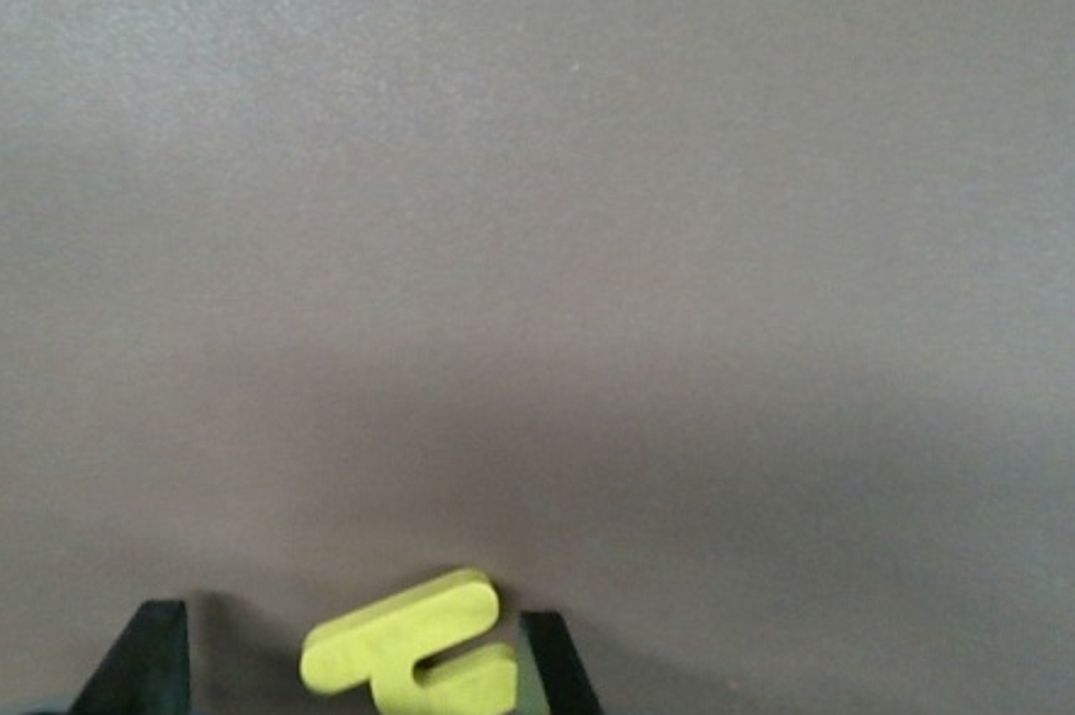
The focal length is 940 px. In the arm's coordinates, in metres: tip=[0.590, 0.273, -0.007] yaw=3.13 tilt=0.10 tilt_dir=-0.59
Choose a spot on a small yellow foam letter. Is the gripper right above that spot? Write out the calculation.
Small yellow foam letter: at (378, 648)
Going straight down, the gripper lands at: (357, 655)
Error right in the picture ≈ 0.005 m
Error up in the picture ≈ 0.005 m
Picture right, in the arm's axes = (cos(yaw), sin(yaw)) = (cos(3.13), sin(3.13)) = (-1.000, 0.012)
Picture up, in the arm's axes = (-sin(yaw), cos(yaw)) = (-0.012, -1.000)
Move = error right × picture right + error up × picture up = 0.005 × (-1.000, 0.012) + 0.005 × (-0.012, -1.000) = (-0.005, -0.005) m
New position = tip + move = (0.590, 0.273) + (-0.005, -0.005) = (0.585, 0.268) m
Length of the move = √((-0.005)² + (-0.005)²) = 0.007 m
Lined up (within 0.02 m)? 0.007 < 0.02, so yes
